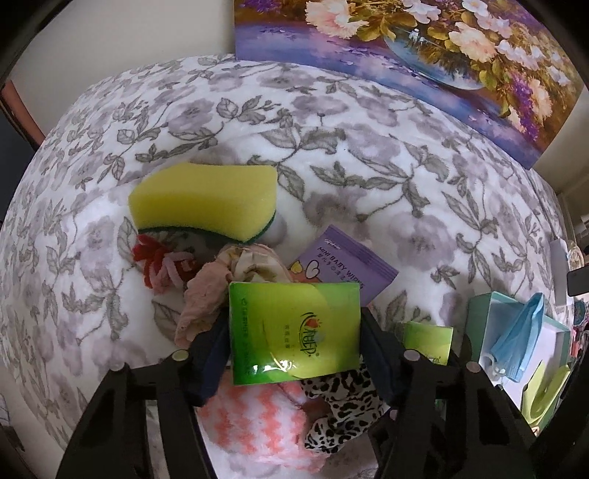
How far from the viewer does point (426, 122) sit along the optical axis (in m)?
0.230

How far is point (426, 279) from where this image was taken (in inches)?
6.58

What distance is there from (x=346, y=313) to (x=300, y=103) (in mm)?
237

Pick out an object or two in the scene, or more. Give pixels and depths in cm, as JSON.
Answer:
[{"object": "pink-and-white fluffy cloth", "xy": [254, 420], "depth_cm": 10.8}, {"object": "yellow sponge", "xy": [206, 203], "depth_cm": 11.9}, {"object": "green tissue pack", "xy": [294, 327], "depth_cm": 9.5}, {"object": "leopard-print cloth", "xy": [346, 409], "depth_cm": 9.8}]

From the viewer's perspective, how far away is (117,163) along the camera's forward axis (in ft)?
0.633

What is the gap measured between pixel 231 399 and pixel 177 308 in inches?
3.14

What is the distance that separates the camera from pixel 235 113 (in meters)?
0.215

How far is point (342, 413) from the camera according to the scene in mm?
98

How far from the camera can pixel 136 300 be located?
15.1cm

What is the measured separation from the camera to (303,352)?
95 millimetres

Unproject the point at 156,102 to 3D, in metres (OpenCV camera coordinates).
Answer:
(-0.197, -0.216, 0.227)

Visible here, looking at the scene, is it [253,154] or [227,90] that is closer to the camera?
[253,154]

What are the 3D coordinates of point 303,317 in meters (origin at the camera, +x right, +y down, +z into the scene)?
(0.004, 0.028, 0.097)

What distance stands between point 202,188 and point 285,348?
100 mm

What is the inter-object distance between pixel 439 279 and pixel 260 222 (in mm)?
157

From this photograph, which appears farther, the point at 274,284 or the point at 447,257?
the point at 447,257

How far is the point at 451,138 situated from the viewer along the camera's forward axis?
0.738 ft

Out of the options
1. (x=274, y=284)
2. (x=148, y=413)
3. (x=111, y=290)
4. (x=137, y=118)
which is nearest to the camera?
(x=274, y=284)
